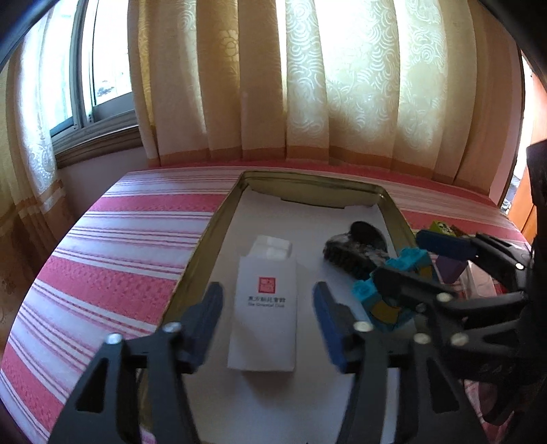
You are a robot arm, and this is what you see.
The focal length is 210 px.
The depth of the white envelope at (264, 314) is 0.124 m.
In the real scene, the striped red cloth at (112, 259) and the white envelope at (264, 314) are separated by 0.207 m, point to point.
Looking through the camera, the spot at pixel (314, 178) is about 0.268 m away.
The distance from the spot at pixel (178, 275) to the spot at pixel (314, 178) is 0.205 m.
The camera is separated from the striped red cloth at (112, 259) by 0.205 m.
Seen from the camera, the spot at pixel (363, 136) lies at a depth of 0.379 m.
